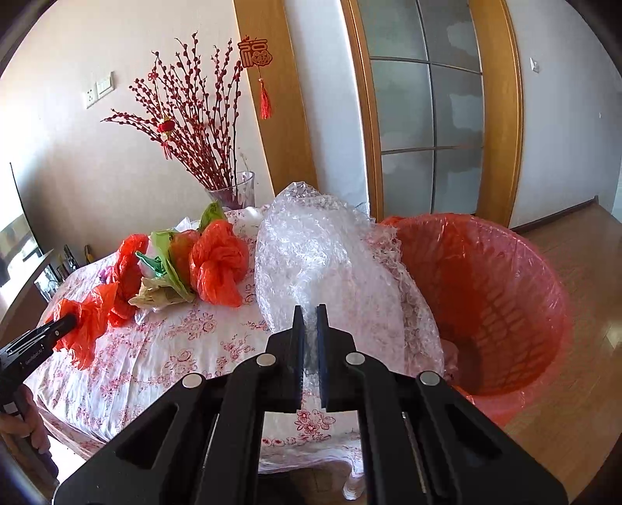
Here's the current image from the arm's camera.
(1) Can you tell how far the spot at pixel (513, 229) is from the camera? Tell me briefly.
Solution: Roughly 48.6 in from the viewpoint.
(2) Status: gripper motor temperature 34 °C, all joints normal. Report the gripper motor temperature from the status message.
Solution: The gripper motor temperature is 34 °C.
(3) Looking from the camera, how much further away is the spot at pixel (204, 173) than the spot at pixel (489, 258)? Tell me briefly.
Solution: Around 9.0 in, I think.
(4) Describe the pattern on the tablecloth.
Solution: red floral print on white
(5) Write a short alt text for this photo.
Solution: A black gripper reaches toward a cloth-covered table with crumpled plastic bags, beside a large basket.
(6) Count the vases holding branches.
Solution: one vase
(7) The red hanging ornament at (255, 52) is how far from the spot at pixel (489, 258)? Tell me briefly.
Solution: About 21.8 in.
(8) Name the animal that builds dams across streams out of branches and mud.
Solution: The beaver builds dams out of branches and mud.
